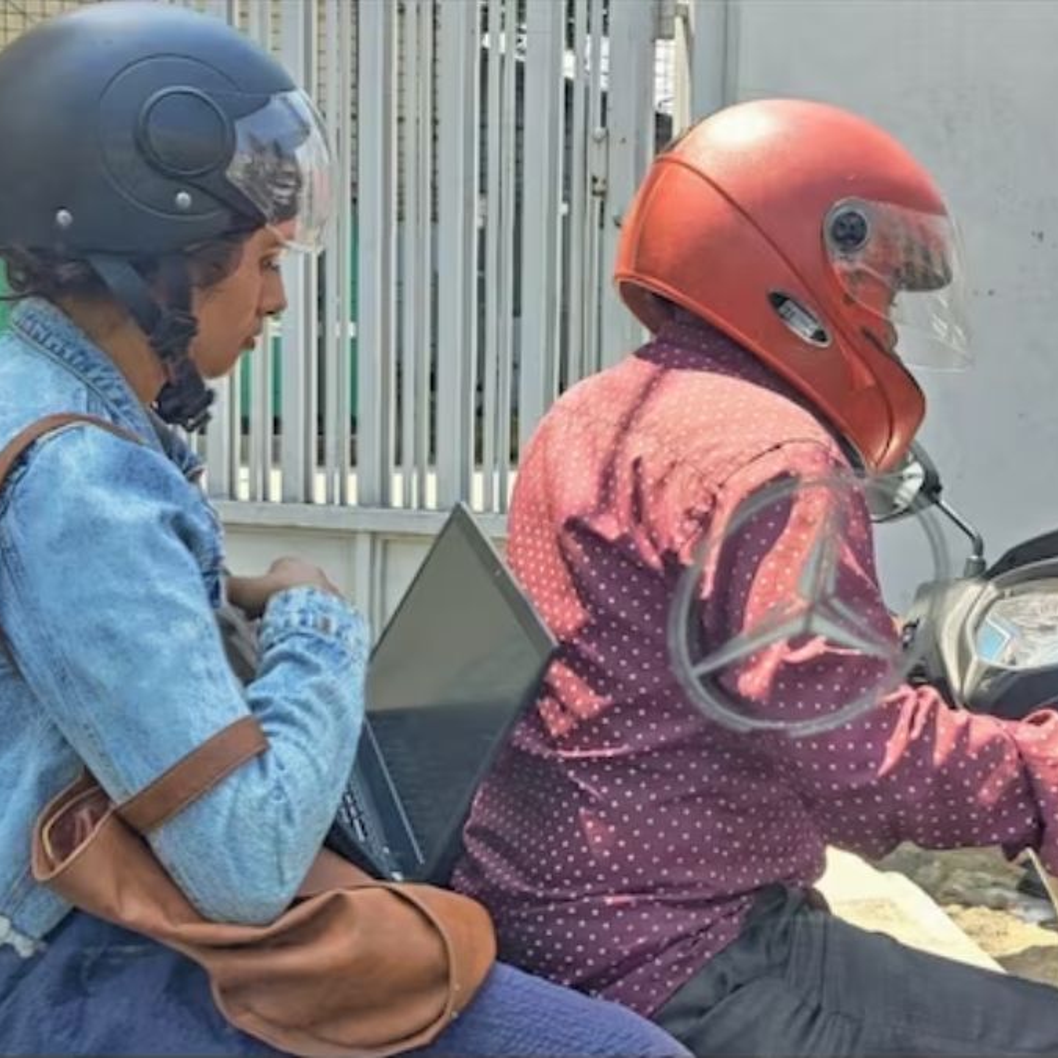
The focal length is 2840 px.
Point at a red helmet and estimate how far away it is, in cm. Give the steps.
Location: (803, 259)
Edge pixels: (676, 146), (961, 364)
Apparent span = √((961 − 676)² + (364 − 146)²) = 359 px
Actual span ≈ 29.3 cm
Depth = focal length × actual span / apparent span = 2840 × 29.3 / 359 = 231.8 cm
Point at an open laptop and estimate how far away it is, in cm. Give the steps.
Location: (441, 709)
Edge pixels: (384, 878), (489, 543)
Apparent span = √((489 − 384)² + (878 − 543)²) = 351 px
Actual span ≈ 27.9 cm
Depth = focal length × actual span / apparent span = 2840 × 27.9 / 351 = 225.7 cm
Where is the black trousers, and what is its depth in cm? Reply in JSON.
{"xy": [876, 999], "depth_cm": 229.1}
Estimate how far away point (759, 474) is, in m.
2.169
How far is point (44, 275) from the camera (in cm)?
217.8
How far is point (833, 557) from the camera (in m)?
2.141
